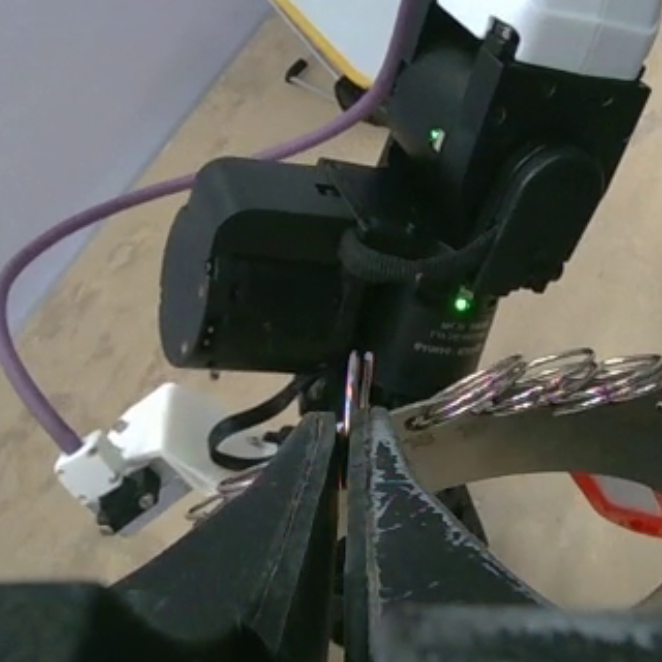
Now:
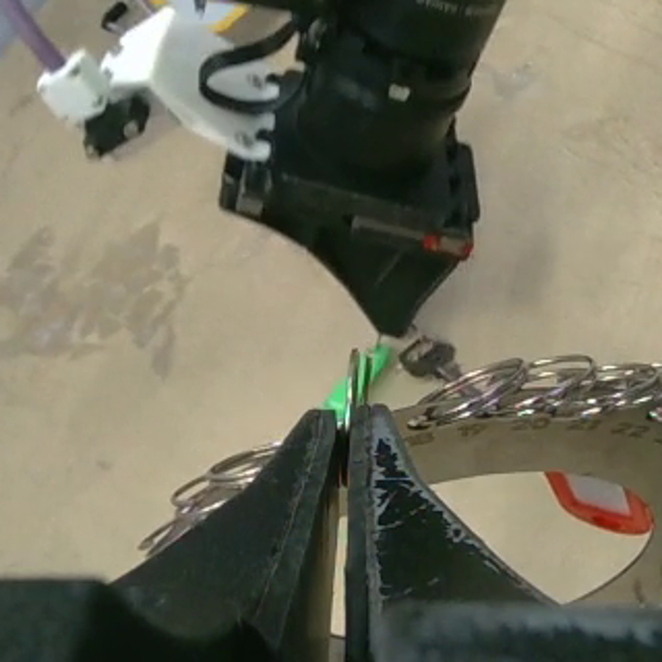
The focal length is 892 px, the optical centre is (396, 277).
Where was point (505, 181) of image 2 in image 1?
[632, 211]
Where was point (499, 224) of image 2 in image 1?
[625, 248]
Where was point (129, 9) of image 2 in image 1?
[309, 68]
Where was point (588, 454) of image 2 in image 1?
moved
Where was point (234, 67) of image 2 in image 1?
moved
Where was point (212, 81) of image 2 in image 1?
moved
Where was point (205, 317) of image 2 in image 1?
hidden
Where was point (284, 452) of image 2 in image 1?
on the gripper
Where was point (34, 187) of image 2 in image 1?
hidden
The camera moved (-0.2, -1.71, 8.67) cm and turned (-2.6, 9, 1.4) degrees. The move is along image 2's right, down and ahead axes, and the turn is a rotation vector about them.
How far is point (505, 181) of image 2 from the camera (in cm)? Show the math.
In image 1: (632, 211)
Lens distortion: small
Corrected for the turn = (632, 211) rotated by (2.6, -9, -1.4) degrees = (485, 169)
Parallax in x = 485 - 505 = -20 px
Pixels from centre = 485 - 396 = 89 px
Depth = (focal length * move right - pixels from centre * move ahead) / parallax = (892 * (-0.2) - 89 * 8.67) / (-20) = (-178.4 - 771.63) / (-20) = -950.03 / (-20) = 47.5 cm
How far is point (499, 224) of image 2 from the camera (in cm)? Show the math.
In image 1: (625, 248)
Lens distortion: small
Corrected for the turn = (625, 248) rotated by (2.6, -9, -1.4) degrees = (479, 205)
Parallax in x = 479 - 499 = -20 px
Pixels from centre = 479 - 396 = 83 px
Depth = (focal length * move right - pixels from centre * move ahead) / parallax = (892 * (-0.2) - 83 * 8.67) / (-20) = (-178.4 - 719.61) / (-20) = -898.01 / (-20) = 44.9 cm
